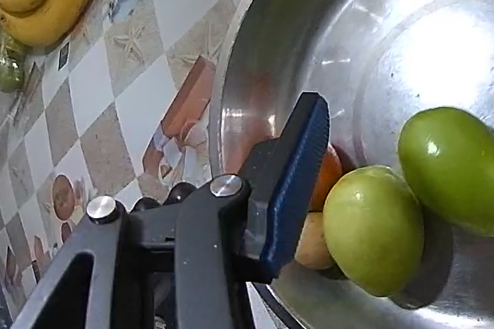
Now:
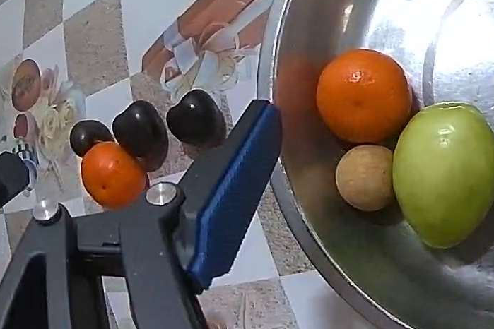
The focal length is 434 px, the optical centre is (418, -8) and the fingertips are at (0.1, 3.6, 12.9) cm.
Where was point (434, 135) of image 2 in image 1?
[342, 201]
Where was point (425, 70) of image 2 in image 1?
[355, 135]
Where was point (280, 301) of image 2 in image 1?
out of view
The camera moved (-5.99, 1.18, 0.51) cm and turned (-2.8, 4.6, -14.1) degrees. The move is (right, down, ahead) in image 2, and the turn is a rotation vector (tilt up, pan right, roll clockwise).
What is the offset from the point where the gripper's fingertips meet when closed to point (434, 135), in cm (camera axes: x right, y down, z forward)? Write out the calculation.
Match in image 1: (342, 201)
Lens distortion: significant, but it mostly cancels in the depth
Without the rotation = (342, 201) rotated by (2.8, -4.6, 14.1) degrees = (261, 151)
Parallax in x = 261 − 434 = -173 px
Pixels from centre = 261 − 418 = -157 px
Depth = (focal length × move right − pixels from centre × move ahead) ÷ parallax = (434 × (-5.99) − (-157) × 0.51) ÷ (-173) = (-2599.66 − (-80.07)) ÷ (-173) = -2519.59 ÷ (-173) = 14.6 cm
Right of the camera ≈ 0.6 cm
Down from the camera ≈ 5.0 cm
From the fingertips = (right, down, depth) − fingertips = (0.6, 5.0, 14.6) − (0.1, 3.6, 12.9) = (0.5, 1.4, 1.7) cm
Would closing now pinch that exact spot? maybe
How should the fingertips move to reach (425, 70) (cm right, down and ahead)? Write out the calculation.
Match in image 1: (355, 135)
Lens distortion: small
Without the rotation = (355, 135) rotated by (2.8, -4.6, 14.1) degrees = (290, 90)
Parallax in x = 290 − 425 = -135 px
Pixels from centre = 290 − 418 = -128 px
Depth = (focal length × move right − pixels from centre × move ahead) ÷ parallax = (434 × (-5.99) − (-128) × 0.51) ÷ (-135) = (-2599.66 − (-65.28)) ÷ (-135) = -2534.38 ÷ (-135) = 18.8 cm
Right of the camera = (x − centre x) × depth ÷ focal length = (425 − 418) × 18.8 ÷ 434 = 0.3 cm
Down from the camera = (y − centre y) × depth ÷ focal length = (70 − (-8)) × 18.8 ÷ 434 = 3.4 cm
From the fingertips = (right, down, depth) − fingertips = (0.3, 3.4, 18.8) − (0.1, 3.6, 12.9) = (0.2, -0.2, 5.9) cm
Would closing now pinch that exact spot? no
